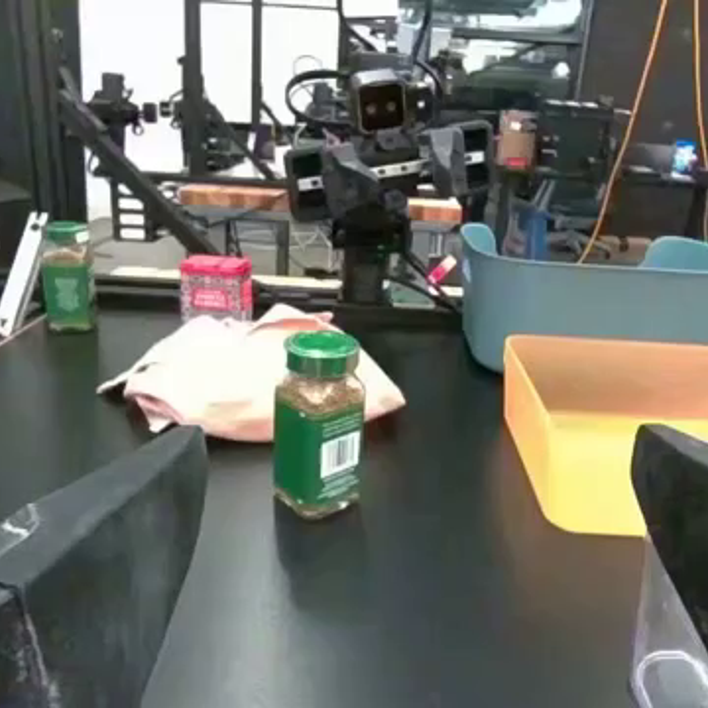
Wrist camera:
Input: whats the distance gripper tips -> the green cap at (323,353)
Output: ~25 centimeters
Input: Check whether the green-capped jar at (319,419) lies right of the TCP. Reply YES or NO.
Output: NO
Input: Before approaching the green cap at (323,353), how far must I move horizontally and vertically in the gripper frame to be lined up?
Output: 4 centimeters left, 7 centimeters down
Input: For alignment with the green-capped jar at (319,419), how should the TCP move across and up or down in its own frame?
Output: 4 centimeters left, 11 centimeters down
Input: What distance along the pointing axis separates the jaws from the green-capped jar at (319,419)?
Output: ~24 centimeters
